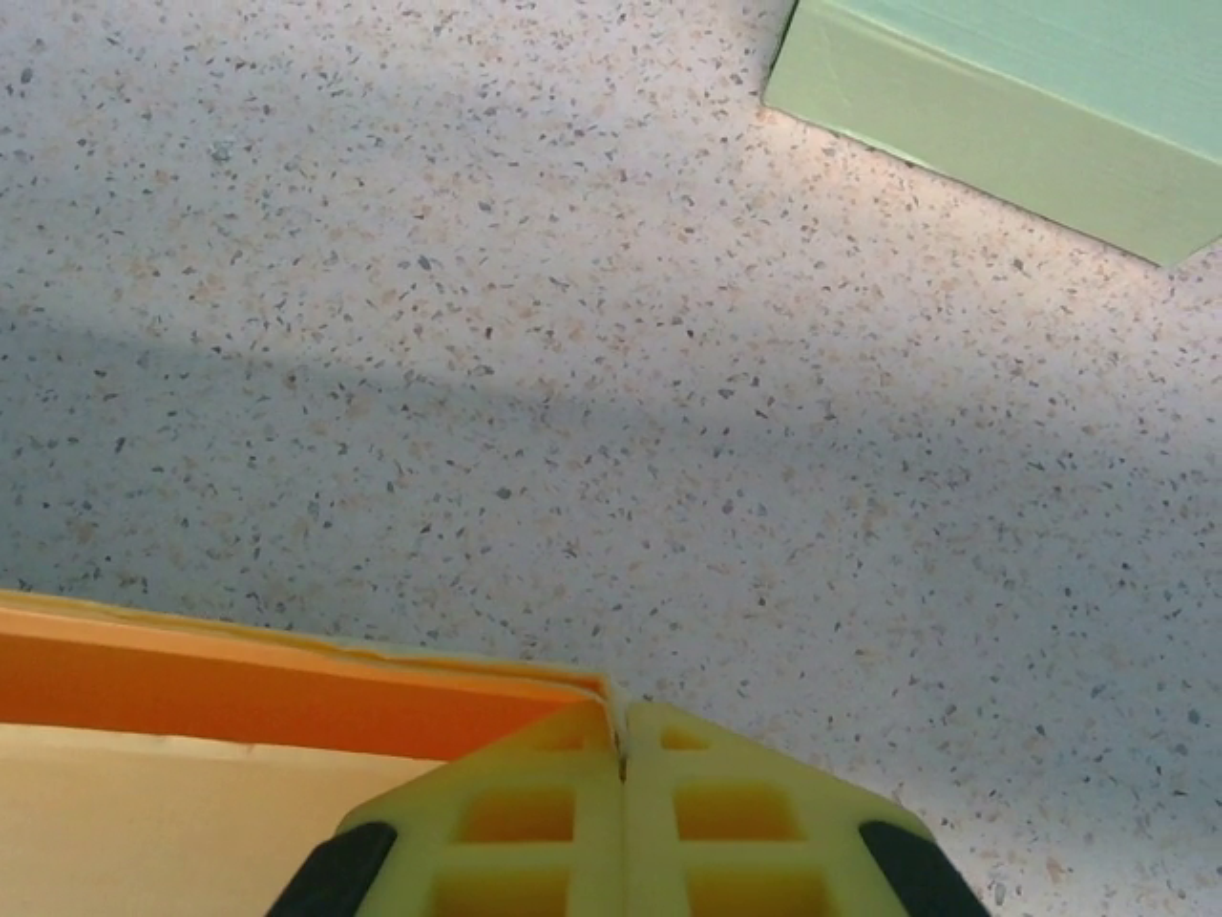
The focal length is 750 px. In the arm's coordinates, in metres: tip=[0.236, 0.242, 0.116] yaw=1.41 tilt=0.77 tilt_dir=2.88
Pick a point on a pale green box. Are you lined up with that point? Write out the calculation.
Pale green box: pixel (1075, 109)
Spot straight below the gripper: (585, 722)
Offset right in the picture ≈ 0.137 m
Offset up in the picture ≈ 0.164 m
Picture right, in the arm's axes = (cos(yaw), sin(yaw)) = (cos(1.41), sin(1.41)) = (0.160, 0.987)
Picture up, in the arm's axes = (-sin(yaw), cos(yaw)) = (-0.987, 0.160)
Move = offset right * picture right + offset up * picture up = 0.137 * (0.160, 0.987) + 0.164 * (-0.987, 0.160) = (-0.140, 0.161) m
New position = tip + move = (0.236, 0.242) + (-0.140, 0.161) = (0.096, 0.403) m
Length of the move = sqrt((-0.140)^2 + 0.161^2) = 0.213 m
Lined up (within 0.02 m)? 0.213 >= 0.02, so no
